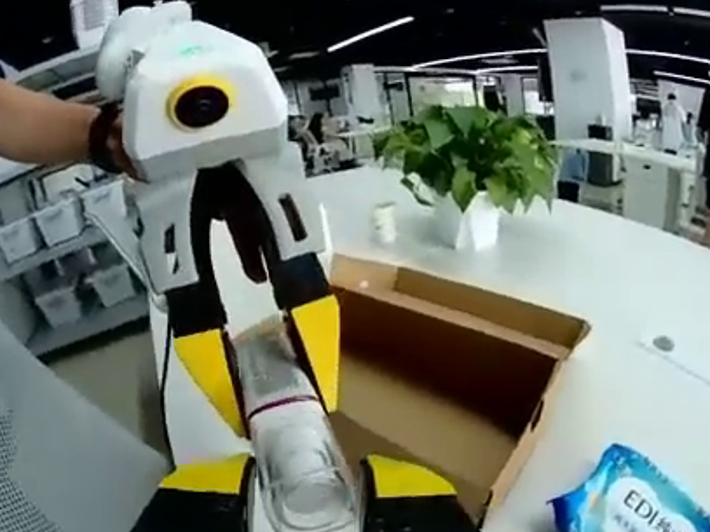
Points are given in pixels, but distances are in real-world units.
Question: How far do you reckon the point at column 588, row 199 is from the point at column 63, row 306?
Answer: 4.91m

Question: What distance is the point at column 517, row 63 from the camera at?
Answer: 5.01m

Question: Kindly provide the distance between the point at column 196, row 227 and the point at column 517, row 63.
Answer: 6.51m

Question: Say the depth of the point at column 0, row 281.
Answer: 1.44m

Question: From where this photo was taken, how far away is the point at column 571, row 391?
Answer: 0.36m

